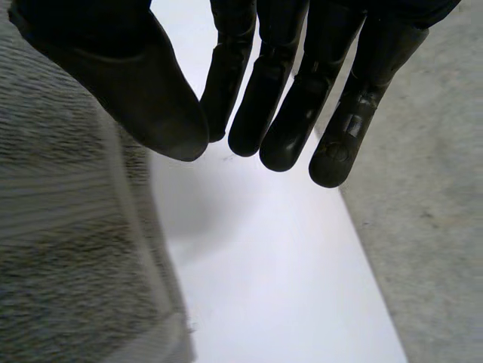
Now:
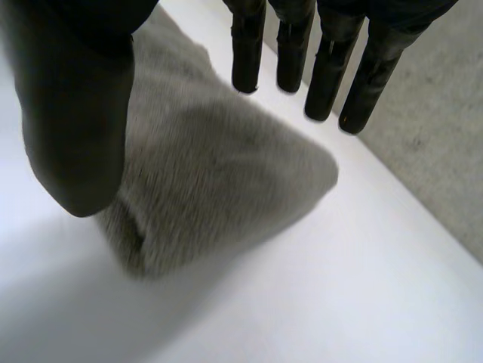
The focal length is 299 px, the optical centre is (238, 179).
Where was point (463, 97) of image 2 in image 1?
[422, 59]
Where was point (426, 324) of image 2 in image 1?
[252, 299]
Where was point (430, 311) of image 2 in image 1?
[269, 286]
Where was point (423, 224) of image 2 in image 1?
[322, 196]
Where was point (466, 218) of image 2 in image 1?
[373, 205]
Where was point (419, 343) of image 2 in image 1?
[226, 318]
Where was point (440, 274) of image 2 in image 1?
[311, 251]
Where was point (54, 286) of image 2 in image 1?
out of view
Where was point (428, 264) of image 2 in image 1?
[301, 236]
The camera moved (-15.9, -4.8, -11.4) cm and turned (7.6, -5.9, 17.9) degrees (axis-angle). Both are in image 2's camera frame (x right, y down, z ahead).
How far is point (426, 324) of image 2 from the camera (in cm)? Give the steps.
Same point in image 1: (252, 299)
Lens distortion: small
With the camera's turn undone = (252, 299) rotated by (-7.6, 5.9, -17.9) degrees = (330, 334)
Disparity in x = 330 - 426 = -96 px
Pixels from centre = 330 - 238 = 92 px
Depth = (focal length · move right - pixels from centre · move ahead) / disparity = (299 · (-15.9) - 92 · (-11.4)) / (-96) = (-4754.1 - (-1048.8)) / (-96) = -3705.3 / (-96) = 38.6 cm
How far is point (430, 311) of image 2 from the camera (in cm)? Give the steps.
Same point in image 1: (269, 286)
Lens distortion: small
With the camera's turn undone = (269, 286) rotated by (-7.6, 5.9, -17.9) degrees = (343, 314)
Disparity in x = 343 - 430 = -87 px
Pixels from centre = 343 - 238 = 105 px
Depth = (focal length · move right - pixels from centre · move ahead) / disparity = (299 · (-15.9) - 105 · (-11.4)) / (-87) = (-4754.1 - (-1197)) / (-87) = -3557.1 / (-87) = 40.9 cm
